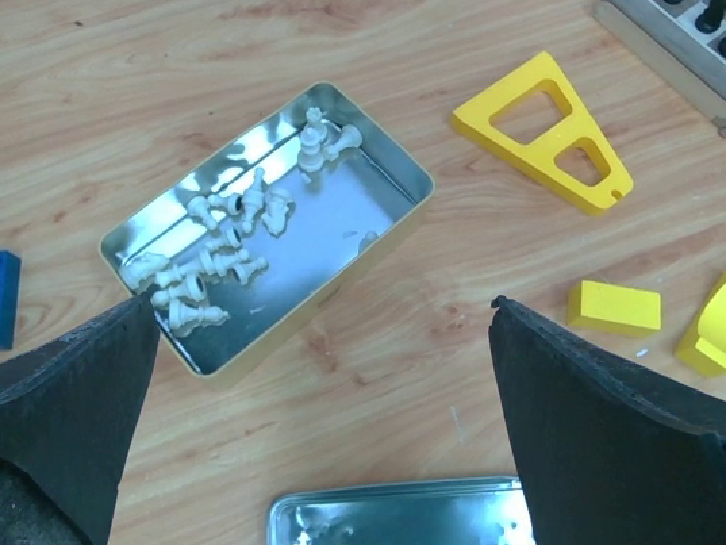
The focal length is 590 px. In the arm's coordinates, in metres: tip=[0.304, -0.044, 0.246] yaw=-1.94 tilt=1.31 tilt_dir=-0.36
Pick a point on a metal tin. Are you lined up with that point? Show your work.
Metal tin: at (426, 519)
Spot straight below the gripper: (337, 421)
Offset right in the image ≈ 0.052 m
Offset up in the image ≈ -0.055 m
Image right, in the arm's axes = (cos(yaw), sin(yaw)) = (cos(-1.94), sin(-1.94)) = (-0.361, -0.933)
Image up, in the arm's axes = (-sin(yaw), cos(yaw)) = (0.933, -0.361)
Move = offset right × image right + offset up × image up = 0.052 × (-0.361, -0.933) + (-0.055) × (0.933, -0.361) = (-0.070, -0.029) m
Goal = tip + move = (0.304, -0.044) + (-0.070, -0.029) = (0.234, -0.073) m
Length of the move = √((-0.070)² + (-0.029)²) = 0.076 m
Lined up (within 0.02 m)? 0.076 ≥ 0.02, so no
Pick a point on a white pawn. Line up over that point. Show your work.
White pawn: at (280, 200)
Spot straight below the gripper: (337, 421)
Offset right in the image ≈ -0.040 m
Offset up in the image ≈ 0.150 m
Image right, in the arm's axes = (cos(yaw), sin(yaw)) = (cos(-1.94), sin(-1.94)) = (-0.361, -0.933)
Image up, in the arm's axes = (-sin(yaw), cos(yaw)) = (0.933, -0.361)
Move = offset right × image right + offset up × image up = -0.040 × (-0.361, -0.933) + 0.150 × (0.933, -0.361) = (0.154, -0.017) m
Goal = tip + move = (0.304, -0.044) + (0.154, -0.017) = (0.458, -0.061) m
Length of the move = √(0.154² + (-0.017)²) = 0.155 m
Lined up before moving (within 0.02 m)? 0.155 ≥ 0.02, so no
